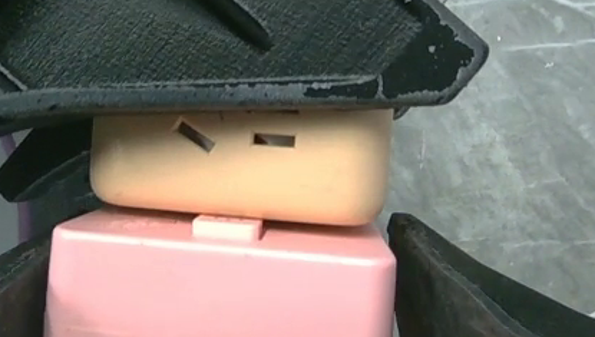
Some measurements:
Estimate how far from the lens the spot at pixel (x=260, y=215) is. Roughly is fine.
Its depth is about 11 centimeters.

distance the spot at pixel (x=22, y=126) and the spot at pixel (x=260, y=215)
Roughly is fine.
4 centimeters or so.

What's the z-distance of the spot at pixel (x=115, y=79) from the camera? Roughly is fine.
The spot at pixel (x=115, y=79) sits about 10 centimeters away.

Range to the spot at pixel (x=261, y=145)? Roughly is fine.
Approximately 11 centimeters.

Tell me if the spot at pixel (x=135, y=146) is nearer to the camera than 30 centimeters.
yes

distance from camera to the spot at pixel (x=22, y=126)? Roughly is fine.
Around 10 centimeters.

